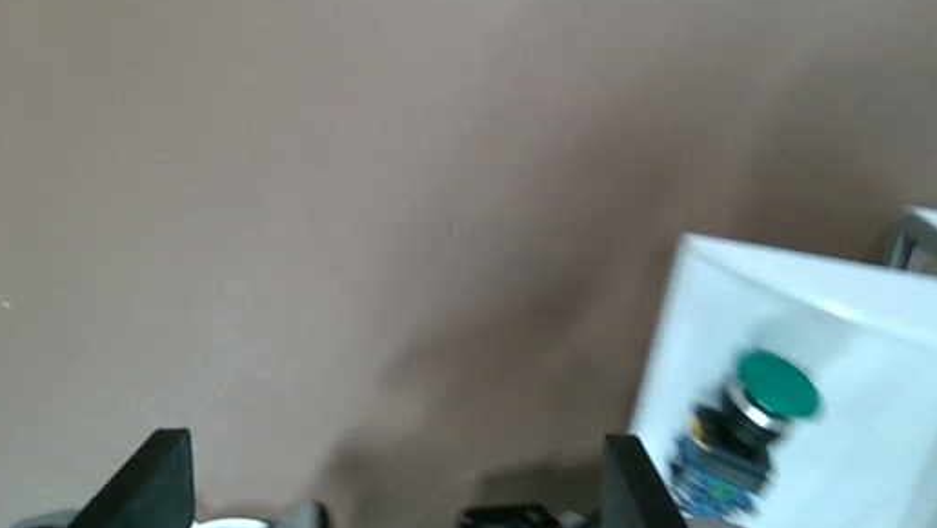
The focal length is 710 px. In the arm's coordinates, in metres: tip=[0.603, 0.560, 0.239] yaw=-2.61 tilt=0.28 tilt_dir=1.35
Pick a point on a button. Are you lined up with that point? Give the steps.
Button: pixel (745, 419)
Where the gripper would land: (511, 167)
Error right in the image ≈ 0.116 m
Error up in the image ≈ -0.085 m
Image right, in the arm's axes = (cos(yaw), sin(yaw)) = (cos(-2.61), sin(-2.61)) = (-0.862, -0.507)
Image up, in the arm's axes = (-sin(yaw), cos(yaw)) = (0.507, -0.862)
Move = error right × image right + error up × image up = 0.116 × (-0.862, -0.507) + (-0.085) × (0.507, -0.862) = (-0.143, 0.014) m
New position = tip + move = (0.603, 0.560) + (-0.143, 0.014) = (0.460, 0.574) m
Length of the move = √((-0.143)² + 0.014²) = 0.144 m
Lined up (within 0.02 m)? 0.144 ≥ 0.02, so no
